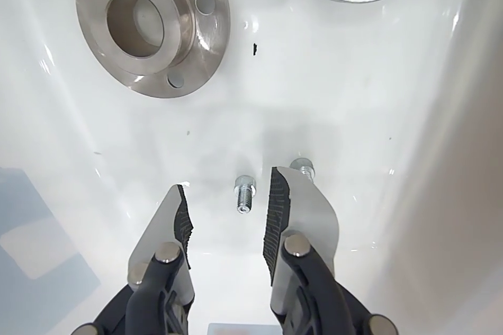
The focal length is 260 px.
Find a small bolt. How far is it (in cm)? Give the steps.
Position in the image: (244, 194)
Endpoints: (245, 175), (245, 213)
Span in the image = 213 - 175 = 38 px
Actual span ≈ 2.2 cm
Distance = focal length · actual span / span in the image = 260 · 2.2 / 38 = 15.1 cm
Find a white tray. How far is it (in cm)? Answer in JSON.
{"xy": [451, 121], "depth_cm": 11.3}
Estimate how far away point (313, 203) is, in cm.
10.0
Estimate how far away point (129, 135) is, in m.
0.132
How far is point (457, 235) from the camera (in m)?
0.111
